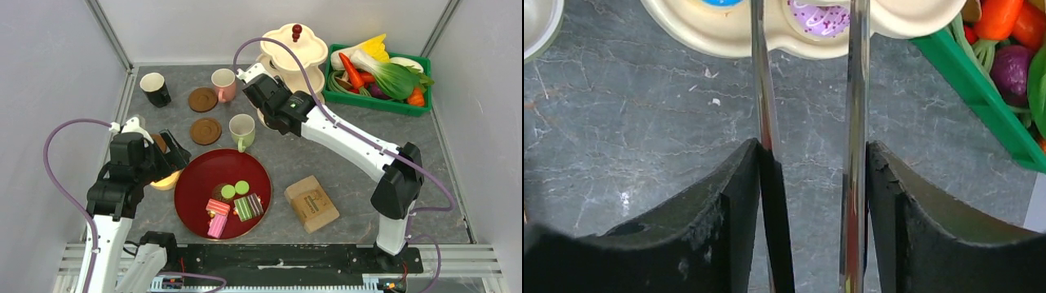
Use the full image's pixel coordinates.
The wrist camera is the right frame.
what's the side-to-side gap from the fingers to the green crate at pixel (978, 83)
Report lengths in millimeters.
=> 177 to the right
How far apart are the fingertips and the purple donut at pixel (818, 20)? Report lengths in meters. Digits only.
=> 0.232
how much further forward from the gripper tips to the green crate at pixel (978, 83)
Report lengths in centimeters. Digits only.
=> 21.1
